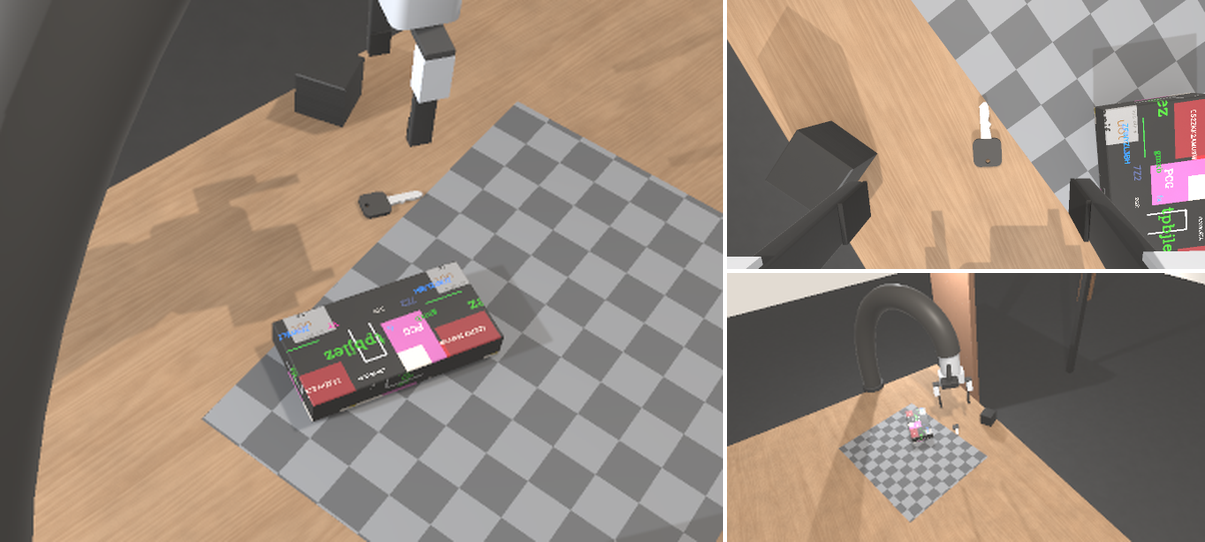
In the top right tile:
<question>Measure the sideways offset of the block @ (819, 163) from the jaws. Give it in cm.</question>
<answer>Left: 10.6 centimetres</answer>
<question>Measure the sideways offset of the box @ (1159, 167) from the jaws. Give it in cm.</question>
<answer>Right: 13.3 centimetres</answer>
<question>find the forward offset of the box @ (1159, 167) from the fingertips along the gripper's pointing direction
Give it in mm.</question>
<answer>90 millimetres</answer>
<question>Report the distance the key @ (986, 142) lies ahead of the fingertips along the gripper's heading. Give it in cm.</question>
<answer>11.1 centimetres</answer>
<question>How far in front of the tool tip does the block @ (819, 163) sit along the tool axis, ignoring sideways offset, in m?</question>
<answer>0.072 metres</answer>
